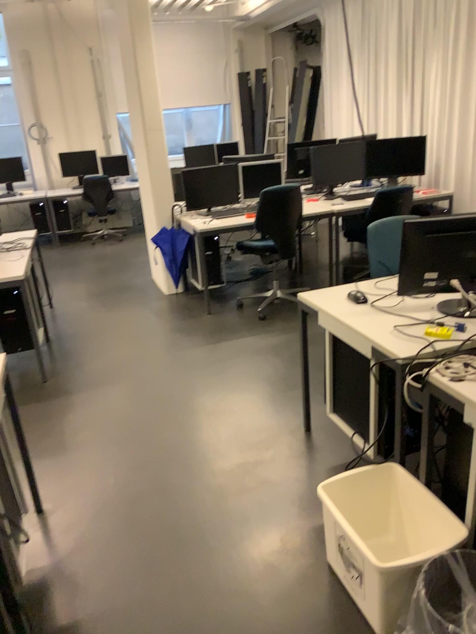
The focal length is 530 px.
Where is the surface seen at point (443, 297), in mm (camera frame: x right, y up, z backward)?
(810, 50, -2057)

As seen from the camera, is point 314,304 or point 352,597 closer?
point 352,597

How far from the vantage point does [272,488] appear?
2.27 m

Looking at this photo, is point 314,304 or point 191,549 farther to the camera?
point 314,304

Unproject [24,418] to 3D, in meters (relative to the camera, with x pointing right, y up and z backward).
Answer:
(-1.22, -0.63, -3.03)

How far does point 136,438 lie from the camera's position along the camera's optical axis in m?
2.70

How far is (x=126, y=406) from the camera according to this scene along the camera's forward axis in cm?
303

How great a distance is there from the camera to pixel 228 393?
308cm

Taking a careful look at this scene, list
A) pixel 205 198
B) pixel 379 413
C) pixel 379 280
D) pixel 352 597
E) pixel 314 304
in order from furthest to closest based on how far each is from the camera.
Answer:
pixel 205 198, pixel 379 280, pixel 314 304, pixel 379 413, pixel 352 597

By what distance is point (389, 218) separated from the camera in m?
2.87

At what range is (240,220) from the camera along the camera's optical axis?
4.41 metres

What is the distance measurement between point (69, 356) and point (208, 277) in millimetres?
1371

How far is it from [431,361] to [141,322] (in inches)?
116

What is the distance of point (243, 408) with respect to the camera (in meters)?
2.91

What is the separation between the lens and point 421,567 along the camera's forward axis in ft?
5.03

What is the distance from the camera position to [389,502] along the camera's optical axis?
188cm

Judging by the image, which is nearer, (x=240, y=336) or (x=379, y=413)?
(x=379, y=413)

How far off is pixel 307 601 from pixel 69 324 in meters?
3.20

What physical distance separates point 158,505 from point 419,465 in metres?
1.07

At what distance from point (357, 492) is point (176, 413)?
1283 mm

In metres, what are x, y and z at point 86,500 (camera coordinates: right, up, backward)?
(-0.65, -0.83, -2.28)

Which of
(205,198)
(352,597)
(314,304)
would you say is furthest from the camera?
(205,198)

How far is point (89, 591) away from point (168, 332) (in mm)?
2389
